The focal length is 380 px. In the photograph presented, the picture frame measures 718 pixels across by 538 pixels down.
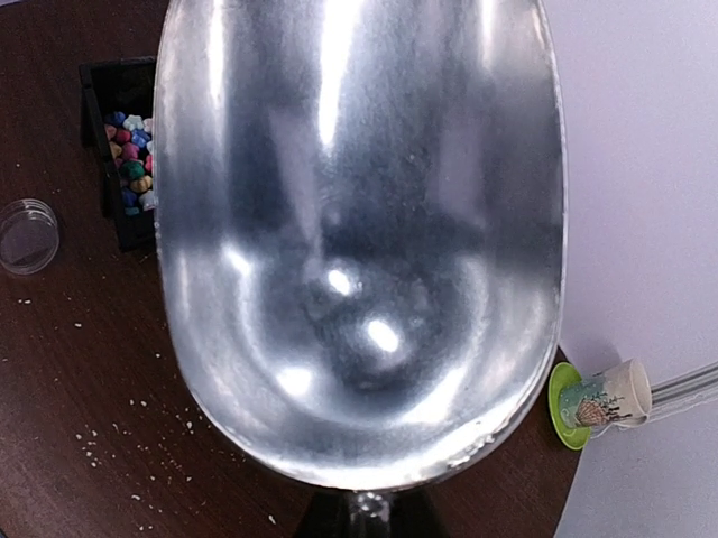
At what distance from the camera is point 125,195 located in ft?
0.973

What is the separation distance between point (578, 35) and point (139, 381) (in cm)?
64.8

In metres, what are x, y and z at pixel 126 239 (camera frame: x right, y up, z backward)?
(-0.190, 0.022, -0.262)

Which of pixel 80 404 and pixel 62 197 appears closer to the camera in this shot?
pixel 80 404

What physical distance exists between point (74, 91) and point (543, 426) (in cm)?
76.7

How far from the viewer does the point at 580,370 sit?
631 millimetres

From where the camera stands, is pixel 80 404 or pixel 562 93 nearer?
pixel 80 404

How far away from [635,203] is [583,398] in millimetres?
305

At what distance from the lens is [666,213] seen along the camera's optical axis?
0.436 m

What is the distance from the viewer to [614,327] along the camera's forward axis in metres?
0.558

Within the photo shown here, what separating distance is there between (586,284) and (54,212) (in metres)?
0.719

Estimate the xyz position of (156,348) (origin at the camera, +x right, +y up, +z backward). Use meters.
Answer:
(-0.170, -0.067, -0.275)

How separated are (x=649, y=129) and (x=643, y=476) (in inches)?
21.23

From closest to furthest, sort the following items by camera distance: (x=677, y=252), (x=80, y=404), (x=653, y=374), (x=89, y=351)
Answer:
(x=80, y=404), (x=89, y=351), (x=677, y=252), (x=653, y=374)

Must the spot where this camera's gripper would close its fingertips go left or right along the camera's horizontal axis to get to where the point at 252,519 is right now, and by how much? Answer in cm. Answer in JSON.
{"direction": "left", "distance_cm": 9.2}

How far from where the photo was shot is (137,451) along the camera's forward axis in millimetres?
230

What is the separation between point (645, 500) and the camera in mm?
397

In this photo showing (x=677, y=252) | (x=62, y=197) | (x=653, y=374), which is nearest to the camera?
(x=62, y=197)

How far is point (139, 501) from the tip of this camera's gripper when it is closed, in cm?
24.1

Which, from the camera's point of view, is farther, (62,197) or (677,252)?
(677,252)

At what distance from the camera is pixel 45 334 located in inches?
8.78

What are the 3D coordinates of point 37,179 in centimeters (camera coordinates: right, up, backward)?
(-30.9, 8.2, -26.0)

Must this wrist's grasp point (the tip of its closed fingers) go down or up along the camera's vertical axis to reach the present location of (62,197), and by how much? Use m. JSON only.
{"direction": "up", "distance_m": 0.118}

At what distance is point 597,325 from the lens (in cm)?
57.7

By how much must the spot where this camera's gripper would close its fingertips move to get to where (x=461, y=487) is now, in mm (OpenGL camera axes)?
(109, -196, -281)

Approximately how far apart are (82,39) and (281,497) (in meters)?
0.580

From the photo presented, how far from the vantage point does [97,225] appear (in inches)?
11.16
